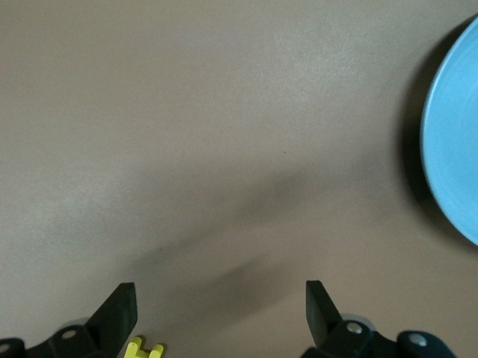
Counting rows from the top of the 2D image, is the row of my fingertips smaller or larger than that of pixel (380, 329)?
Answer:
The row number is smaller for the fingertips.
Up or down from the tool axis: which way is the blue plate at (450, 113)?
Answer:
Move up.
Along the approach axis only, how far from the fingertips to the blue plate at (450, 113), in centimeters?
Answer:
Approximately 5.6 centimeters.
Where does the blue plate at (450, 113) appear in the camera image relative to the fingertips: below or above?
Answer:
In the camera image, the blue plate at (450, 113) is above the fingertips.
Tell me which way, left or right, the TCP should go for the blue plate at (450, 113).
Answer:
Going by the photo, right.
